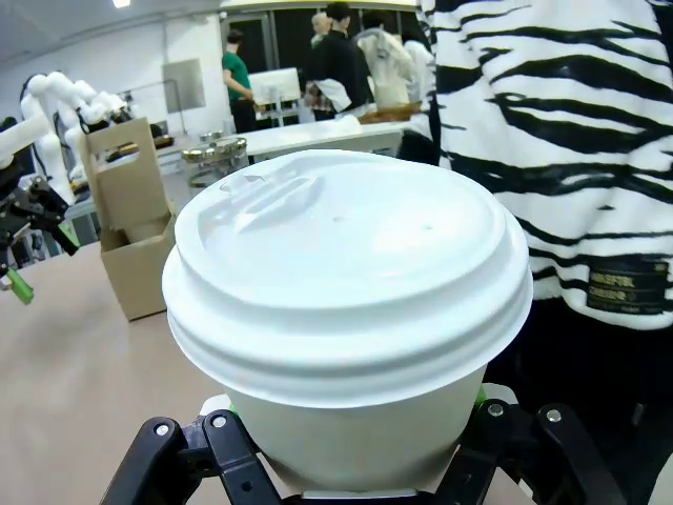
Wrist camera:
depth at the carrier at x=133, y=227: 470 mm
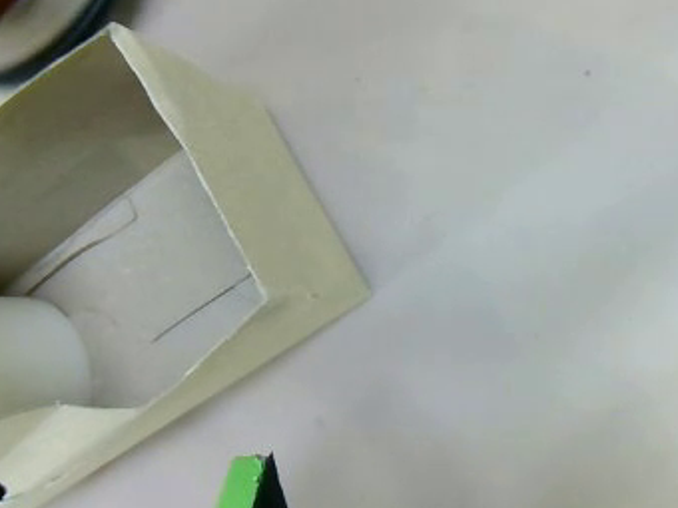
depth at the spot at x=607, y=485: 218 mm
